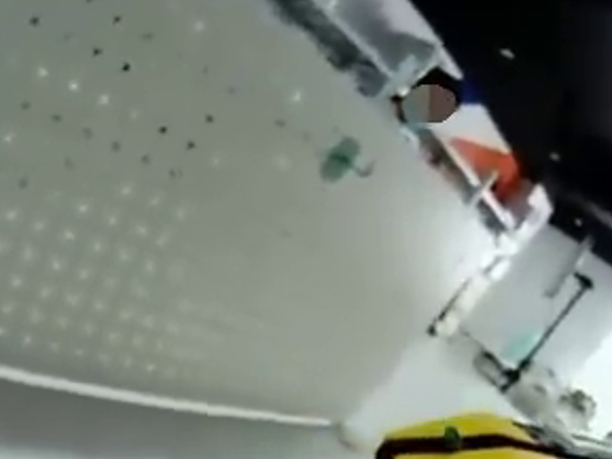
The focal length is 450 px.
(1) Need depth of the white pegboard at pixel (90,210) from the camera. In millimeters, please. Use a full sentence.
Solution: The range from the camera to the white pegboard at pixel (90,210) is 316 mm.
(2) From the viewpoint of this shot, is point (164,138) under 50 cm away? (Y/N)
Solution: Y
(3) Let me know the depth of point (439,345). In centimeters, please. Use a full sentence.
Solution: Point (439,345) lies at roughly 186.5 cm from the camera.
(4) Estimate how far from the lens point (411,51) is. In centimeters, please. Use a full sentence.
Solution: Point (411,51) sits 291.9 cm from the camera.
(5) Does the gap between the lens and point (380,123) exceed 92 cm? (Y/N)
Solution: N
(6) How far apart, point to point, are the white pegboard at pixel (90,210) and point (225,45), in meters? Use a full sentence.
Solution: A straight line from the white pegboard at pixel (90,210) to point (225,45) would be 0.156 m long.
